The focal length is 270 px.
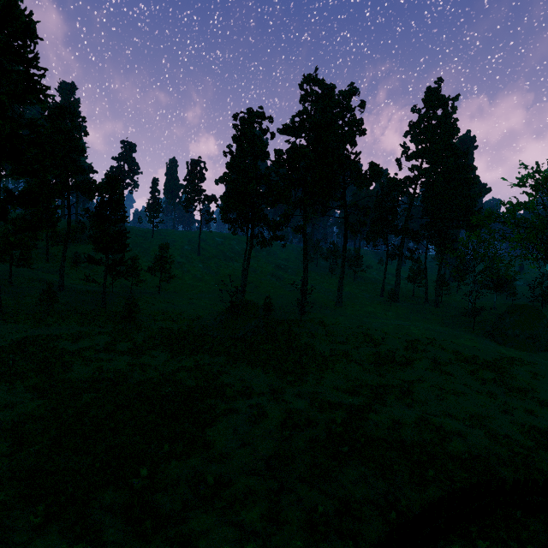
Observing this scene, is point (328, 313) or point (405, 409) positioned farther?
point (328, 313)

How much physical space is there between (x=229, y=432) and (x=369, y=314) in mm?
38358

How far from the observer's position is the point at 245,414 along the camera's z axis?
1416 centimetres

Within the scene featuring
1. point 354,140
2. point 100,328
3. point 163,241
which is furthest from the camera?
point 163,241

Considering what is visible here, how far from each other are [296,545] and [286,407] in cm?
763

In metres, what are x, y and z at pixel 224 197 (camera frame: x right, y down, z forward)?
(-6.82, -10.62, 37.97)

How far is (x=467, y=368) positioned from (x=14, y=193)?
48.8 metres

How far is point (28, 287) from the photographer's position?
36.4 metres

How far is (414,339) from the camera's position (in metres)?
32.8

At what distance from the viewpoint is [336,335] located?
32844 millimetres

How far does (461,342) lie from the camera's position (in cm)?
3288

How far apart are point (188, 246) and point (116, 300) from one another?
40.9m

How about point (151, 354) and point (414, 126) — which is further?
point (414, 126)

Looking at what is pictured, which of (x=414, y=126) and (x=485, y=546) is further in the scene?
(x=414, y=126)

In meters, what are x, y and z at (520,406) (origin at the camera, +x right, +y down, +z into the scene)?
(17.51, 9.41, 19.48)

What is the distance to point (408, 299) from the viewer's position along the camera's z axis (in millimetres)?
60688

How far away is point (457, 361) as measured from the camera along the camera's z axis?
87.6 ft

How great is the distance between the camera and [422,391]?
798 inches

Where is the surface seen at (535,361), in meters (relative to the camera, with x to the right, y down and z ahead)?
(27.51, 9.23, 28.81)

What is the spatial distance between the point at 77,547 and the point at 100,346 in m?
19.4

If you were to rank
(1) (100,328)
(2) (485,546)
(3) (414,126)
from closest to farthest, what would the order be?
1. (2) (485,546)
2. (1) (100,328)
3. (3) (414,126)

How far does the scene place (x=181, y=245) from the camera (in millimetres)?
76312

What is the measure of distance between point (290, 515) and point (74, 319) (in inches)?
1210
